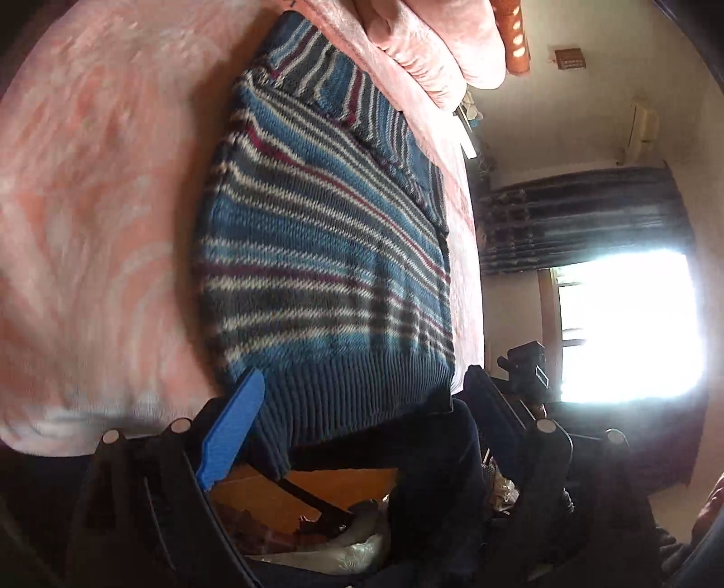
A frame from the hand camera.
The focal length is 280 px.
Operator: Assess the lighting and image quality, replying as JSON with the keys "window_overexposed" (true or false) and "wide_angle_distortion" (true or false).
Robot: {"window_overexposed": true, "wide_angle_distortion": true}
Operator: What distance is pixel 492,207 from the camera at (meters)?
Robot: 2.68
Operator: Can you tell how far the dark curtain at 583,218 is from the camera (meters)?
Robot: 2.09
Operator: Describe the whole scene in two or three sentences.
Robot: A striped knitted garment in blue, grey, cream and dark red lies folded on a bed with a pink patterned cover, with dark gripper parts and a blue fingertip in the foreground. Pink cushions or pillows sit at the top of the view, and a bright window with dark curtains is on the right. The room appears turned on its side.
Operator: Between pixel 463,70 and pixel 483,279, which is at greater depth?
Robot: pixel 483,279
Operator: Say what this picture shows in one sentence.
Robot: A wide-angle view from a gripper shows a striped knitted garment lying on a pink bed cover in a room with a bright window.
